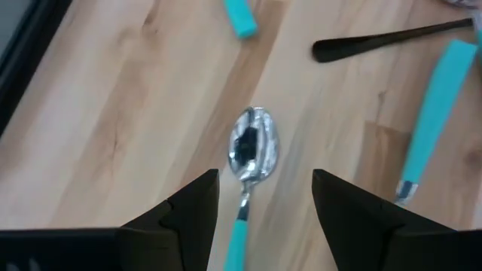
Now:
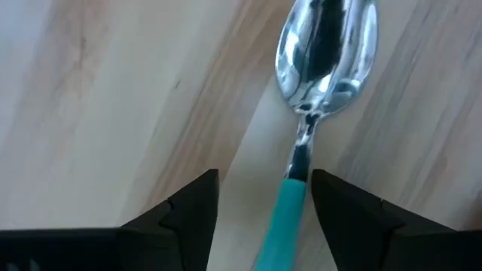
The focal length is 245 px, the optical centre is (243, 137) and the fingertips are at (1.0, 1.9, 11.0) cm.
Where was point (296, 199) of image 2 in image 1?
[243, 231]
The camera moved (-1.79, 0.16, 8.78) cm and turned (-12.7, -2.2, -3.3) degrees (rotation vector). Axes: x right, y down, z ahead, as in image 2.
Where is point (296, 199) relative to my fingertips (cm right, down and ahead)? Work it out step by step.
In image 1: (243, 231)
Lens distortion: small
Corrected for the turn = (243, 231) rotated by (12.7, 2.2, 3.3) degrees = (249, 173)
Disparity in x = 249 - 296 = -47 px
Pixels from centre = 249 - 243 = 6 px
Depth = (focal length * move right - pixels from centre * move ahead) / disparity = (245 * (-1.79) - 6 * 8.78) / (-47) = (-438.55 - 52.68) / (-47) = -491.23 / (-47) = 10.5 cm
Right of the camera = (x - centre x) * depth / focal length = (296 - 243) * 10.5 / 245 = 2.3 cm
Down from the camera = (y - centre y) * depth / focal length = (199 - 137) * 10.5 / 245 = 2.7 cm
From the fingertips = (right, down, depth) - fingertips = (2.3, 2.7, 10.5) - (1.0, 1.9, 11.0) = (1.3, 0.8, -0.5) cm
Between the fingers? yes
